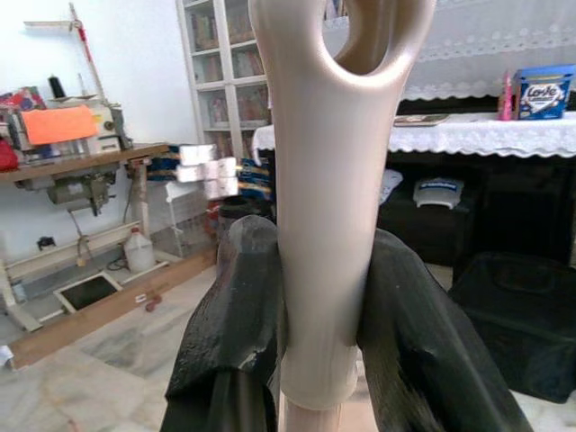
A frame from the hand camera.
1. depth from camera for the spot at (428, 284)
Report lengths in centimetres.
Close to 7.2 cm.
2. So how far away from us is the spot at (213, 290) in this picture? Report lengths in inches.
It's about 3.0 in away.
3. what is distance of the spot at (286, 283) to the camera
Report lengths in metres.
I'd estimate 0.079 m.
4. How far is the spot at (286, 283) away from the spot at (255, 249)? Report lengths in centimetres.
I'd say 1.0 cm.
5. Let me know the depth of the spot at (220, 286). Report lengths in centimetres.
Somewhere near 7.5 cm.
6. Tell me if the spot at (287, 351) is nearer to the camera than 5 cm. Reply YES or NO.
NO.
